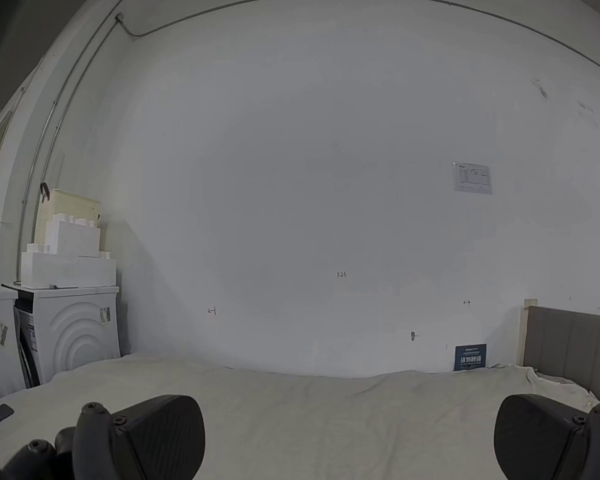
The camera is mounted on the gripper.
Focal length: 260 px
<question>Which is the closer of the two, the spot at pixel (491, 372) or the spot at pixel (466, 108)?
A. the spot at pixel (466, 108) B. the spot at pixel (491, 372)</question>
<answer>B. the spot at pixel (491, 372)</answer>
<question>what is distance of the spot at pixel (511, 347) to the camera
A. 62.3 inches B. 37.1 inches</question>
<answer>B. 37.1 inches</answer>
<question>How far back from the lens is the spot at pixel (405, 203)?
A. 45.6 inches B. 26.6 inches</question>
<answer>A. 45.6 inches</answer>
<question>If I'm looking through this camera, how far away is the spot at pixel (454, 242)?
A. 12.9 inches B. 23.5 inches C. 42.8 inches D. 78.1 inches</question>
<answer>C. 42.8 inches</answer>
<question>Say the depth of the spot at pixel (401, 402).
A. 52.0 inches B. 28.2 inches</question>
<answer>B. 28.2 inches</answer>
<question>Can you tell how far the spot at pixel (492, 129) is from the camera?
A. 44.4 inches B. 81.5 inches C. 149.6 inches</question>
<answer>A. 44.4 inches</answer>
<question>Between the spot at pixel (405, 203) and the spot at pixel (466, 108), what's the distance?
A. 29.0 inches B. 20.5 inches C. 14.4 inches D. 41.1 inches</question>
<answer>A. 29.0 inches</answer>
